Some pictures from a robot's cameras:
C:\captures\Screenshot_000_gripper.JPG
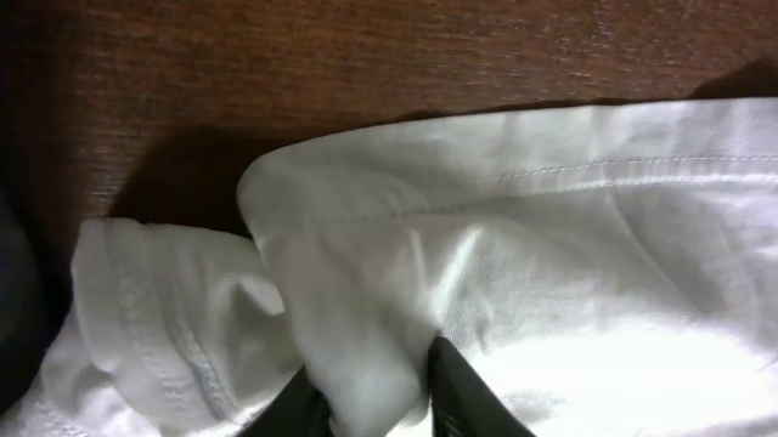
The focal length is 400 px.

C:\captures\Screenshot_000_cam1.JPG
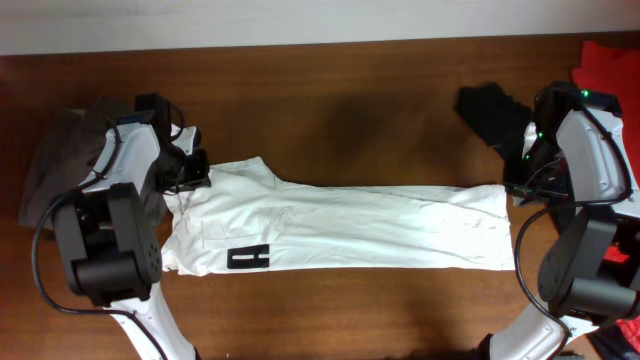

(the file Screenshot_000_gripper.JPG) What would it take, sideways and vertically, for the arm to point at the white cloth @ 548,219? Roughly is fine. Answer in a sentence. You'd go 4 centimeters to the right and 3 centimeters up.
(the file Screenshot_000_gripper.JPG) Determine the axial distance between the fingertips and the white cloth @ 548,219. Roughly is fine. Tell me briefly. Approx. 2 centimeters.
